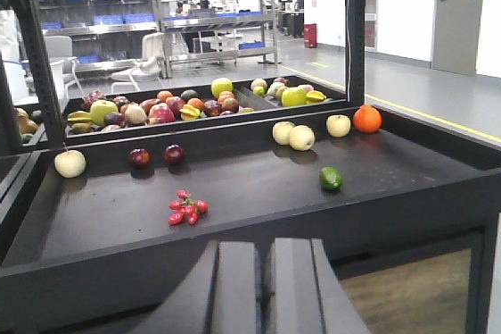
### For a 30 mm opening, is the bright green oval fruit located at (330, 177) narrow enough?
no

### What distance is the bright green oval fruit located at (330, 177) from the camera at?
41.5 in

